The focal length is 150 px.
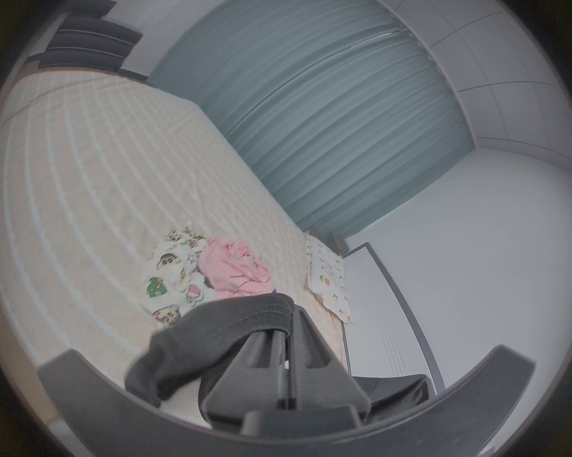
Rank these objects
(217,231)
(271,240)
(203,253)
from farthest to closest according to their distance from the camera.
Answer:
(271,240)
(217,231)
(203,253)

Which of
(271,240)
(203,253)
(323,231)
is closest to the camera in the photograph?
(203,253)

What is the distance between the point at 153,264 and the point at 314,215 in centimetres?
155.1

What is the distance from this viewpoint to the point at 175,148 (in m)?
0.537

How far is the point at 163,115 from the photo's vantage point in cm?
55.0

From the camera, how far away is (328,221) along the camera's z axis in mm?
1689

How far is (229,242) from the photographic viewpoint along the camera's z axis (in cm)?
43.2

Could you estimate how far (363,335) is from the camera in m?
0.737

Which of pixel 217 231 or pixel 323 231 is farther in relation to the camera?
pixel 323 231

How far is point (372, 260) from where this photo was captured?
116.8 centimetres

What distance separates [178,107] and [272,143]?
88.7 cm

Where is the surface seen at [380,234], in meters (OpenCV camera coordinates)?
(0.946, 0.062, 1.377)

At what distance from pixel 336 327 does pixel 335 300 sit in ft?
0.570

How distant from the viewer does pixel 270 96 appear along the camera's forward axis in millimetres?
1193

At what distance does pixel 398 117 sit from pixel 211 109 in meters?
1.909

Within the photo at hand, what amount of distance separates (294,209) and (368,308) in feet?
3.842

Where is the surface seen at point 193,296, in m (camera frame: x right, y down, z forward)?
(-0.161, 0.120, 0.234)

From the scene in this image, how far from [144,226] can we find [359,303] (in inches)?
46.82

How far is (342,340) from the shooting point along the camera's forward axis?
762 mm

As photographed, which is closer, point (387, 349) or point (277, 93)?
point (387, 349)

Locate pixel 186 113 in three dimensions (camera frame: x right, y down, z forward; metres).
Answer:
(-0.661, -0.769, 0.775)

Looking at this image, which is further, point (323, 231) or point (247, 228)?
point (323, 231)

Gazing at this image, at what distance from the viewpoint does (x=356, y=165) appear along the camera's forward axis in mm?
1392
